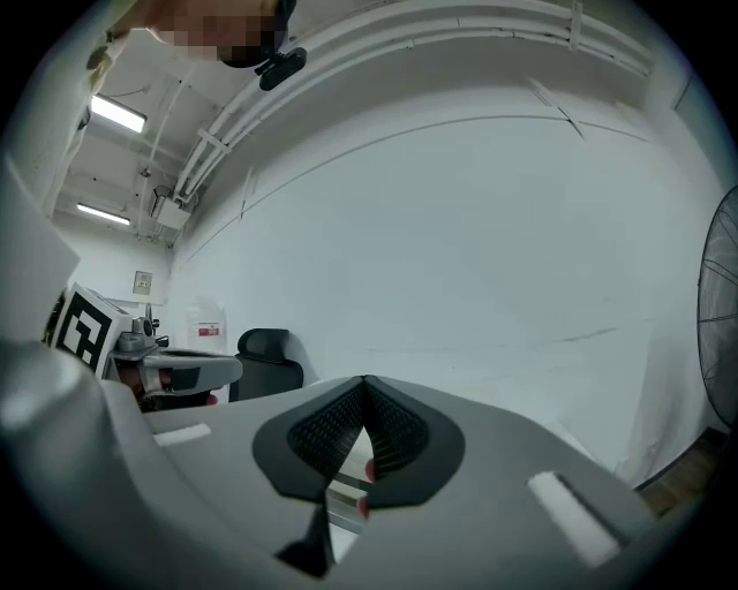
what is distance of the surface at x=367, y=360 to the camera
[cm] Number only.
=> 66.3
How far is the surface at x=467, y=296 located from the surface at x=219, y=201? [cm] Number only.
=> 284.0
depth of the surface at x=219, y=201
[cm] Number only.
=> 173.1
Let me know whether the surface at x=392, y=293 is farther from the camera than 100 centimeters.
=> No
